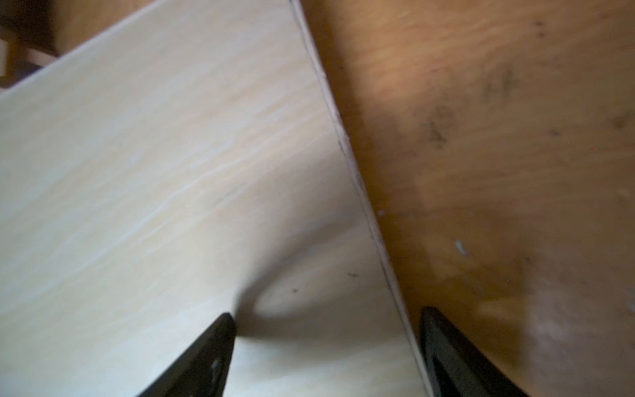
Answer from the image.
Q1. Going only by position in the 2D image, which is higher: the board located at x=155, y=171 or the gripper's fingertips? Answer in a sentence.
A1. The board located at x=155, y=171 is higher in the 2D image.

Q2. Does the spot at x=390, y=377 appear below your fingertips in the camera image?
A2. Yes.

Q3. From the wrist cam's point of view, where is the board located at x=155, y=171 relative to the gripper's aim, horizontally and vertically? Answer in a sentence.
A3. The gripper is lined up with the board located at x=155, y=171 once it moves 3.2 inches to the left and 2.0 inches up.

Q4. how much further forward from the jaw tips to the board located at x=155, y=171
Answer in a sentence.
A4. Along the tool axis, the board located at x=155, y=171 sits beyond the tool tip by 1.4 inches.

